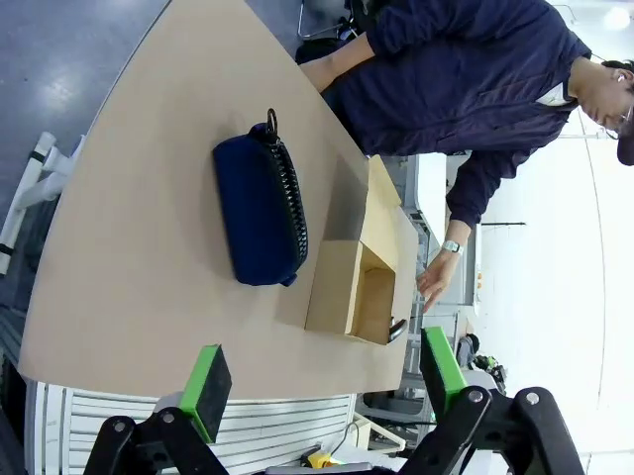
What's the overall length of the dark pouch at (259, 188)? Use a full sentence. The length of the dark pouch at (259, 188) is about 0.202m.
